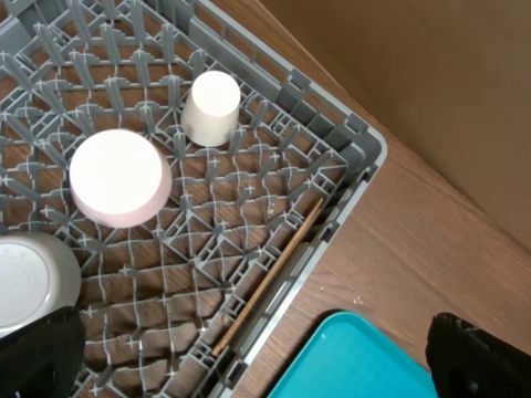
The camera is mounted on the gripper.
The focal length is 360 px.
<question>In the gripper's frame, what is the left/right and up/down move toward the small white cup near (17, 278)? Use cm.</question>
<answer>left by 23.7 cm and down by 15.2 cm</answer>
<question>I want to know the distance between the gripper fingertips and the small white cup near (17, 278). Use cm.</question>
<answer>35.2 cm</answer>
